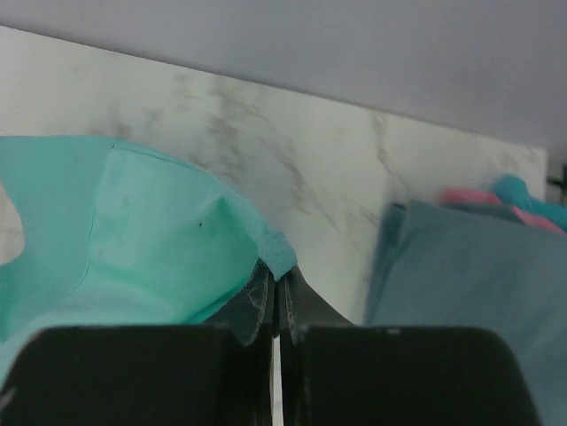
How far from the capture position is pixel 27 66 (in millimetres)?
335

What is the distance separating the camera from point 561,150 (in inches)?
14.70

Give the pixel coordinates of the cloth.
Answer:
[151, 240]

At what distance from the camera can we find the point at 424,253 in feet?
0.947

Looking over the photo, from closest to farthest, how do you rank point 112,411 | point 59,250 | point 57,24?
point 112,411, point 59,250, point 57,24

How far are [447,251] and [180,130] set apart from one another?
0.881 ft

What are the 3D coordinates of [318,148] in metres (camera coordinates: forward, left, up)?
(0.354, -0.037, 0.066)

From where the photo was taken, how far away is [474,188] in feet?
1.198

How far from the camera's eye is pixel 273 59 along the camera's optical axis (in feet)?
1.043

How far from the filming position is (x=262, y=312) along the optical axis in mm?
85

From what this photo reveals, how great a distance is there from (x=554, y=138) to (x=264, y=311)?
406 millimetres

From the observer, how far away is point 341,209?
34.7 centimetres

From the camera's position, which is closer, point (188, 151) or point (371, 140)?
point (188, 151)

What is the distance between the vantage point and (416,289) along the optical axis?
287 mm

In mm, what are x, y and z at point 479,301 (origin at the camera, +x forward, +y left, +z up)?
(270, -156, -69)

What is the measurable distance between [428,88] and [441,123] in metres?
0.070

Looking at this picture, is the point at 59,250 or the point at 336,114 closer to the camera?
the point at 59,250

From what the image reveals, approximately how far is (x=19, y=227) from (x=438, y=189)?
408mm
